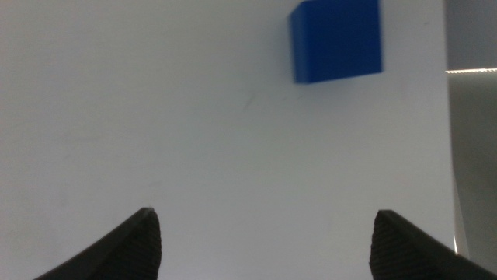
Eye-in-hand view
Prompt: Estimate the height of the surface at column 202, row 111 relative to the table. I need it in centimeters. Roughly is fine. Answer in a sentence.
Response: Its height is 0 centimeters.

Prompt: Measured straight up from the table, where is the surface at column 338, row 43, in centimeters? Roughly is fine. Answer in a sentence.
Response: Its height is 6 centimeters.

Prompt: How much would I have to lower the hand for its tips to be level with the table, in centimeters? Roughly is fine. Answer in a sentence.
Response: The drop is 16 centimeters.

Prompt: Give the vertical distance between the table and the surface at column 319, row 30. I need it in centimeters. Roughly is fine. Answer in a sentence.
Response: It's 5 centimeters up.

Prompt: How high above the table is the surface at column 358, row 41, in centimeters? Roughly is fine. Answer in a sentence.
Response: It's 6 centimeters up.

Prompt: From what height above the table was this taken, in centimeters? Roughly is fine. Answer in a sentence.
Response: It's 27 centimeters up.

